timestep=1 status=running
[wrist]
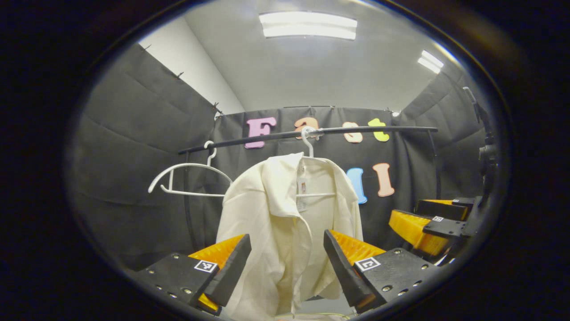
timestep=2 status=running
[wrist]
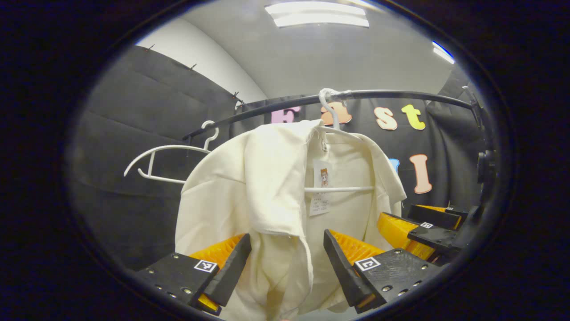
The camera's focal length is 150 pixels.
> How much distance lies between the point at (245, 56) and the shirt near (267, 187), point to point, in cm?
about 259.4 centimeters
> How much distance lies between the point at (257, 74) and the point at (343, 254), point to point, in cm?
about 282.4 centimeters
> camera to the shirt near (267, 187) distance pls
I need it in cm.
about 12.2 centimeters
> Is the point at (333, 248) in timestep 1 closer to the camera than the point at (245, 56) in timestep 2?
yes
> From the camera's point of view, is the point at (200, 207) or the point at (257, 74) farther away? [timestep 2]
the point at (257, 74)
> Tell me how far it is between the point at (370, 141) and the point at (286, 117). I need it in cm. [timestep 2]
about 103.8 centimeters
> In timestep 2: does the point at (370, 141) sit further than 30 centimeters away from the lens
no
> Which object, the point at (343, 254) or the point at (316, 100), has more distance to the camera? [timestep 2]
the point at (316, 100)
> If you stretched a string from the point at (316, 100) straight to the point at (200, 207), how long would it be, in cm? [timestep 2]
about 27.8 centimeters
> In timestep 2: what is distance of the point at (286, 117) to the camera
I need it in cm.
about 117.2 centimeters
